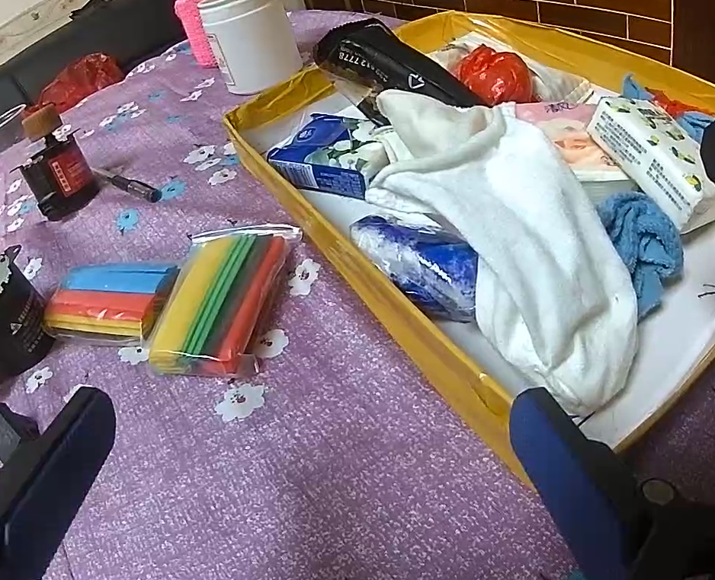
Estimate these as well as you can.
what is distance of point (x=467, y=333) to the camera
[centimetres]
19.1 cm.
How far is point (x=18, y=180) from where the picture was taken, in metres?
0.460 m.
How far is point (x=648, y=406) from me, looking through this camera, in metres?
0.146 m.
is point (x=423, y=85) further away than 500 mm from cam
No.
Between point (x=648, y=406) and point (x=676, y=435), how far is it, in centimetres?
1.7 cm.
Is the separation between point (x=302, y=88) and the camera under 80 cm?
Yes.
